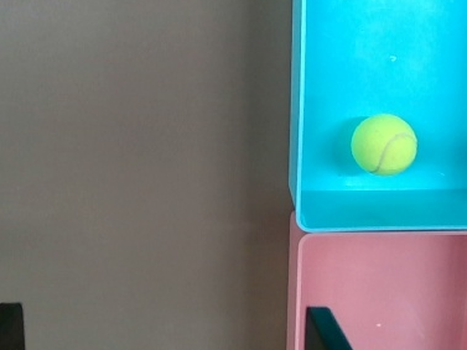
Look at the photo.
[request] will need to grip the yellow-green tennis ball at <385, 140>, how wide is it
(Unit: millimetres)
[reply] 65
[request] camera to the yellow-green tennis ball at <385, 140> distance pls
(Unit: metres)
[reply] 0.491
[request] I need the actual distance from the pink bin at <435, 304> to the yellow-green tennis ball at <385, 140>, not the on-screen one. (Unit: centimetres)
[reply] 24.1
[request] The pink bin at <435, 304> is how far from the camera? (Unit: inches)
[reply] 22.9
